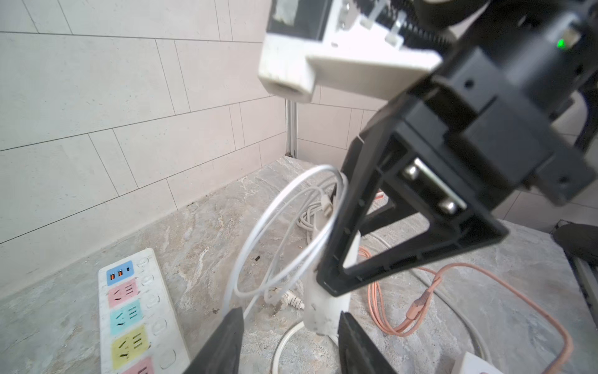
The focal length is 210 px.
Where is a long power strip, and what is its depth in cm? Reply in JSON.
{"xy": [142, 343], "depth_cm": 24.7}
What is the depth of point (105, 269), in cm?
33.6
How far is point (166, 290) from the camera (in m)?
0.307
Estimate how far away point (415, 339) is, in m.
0.275
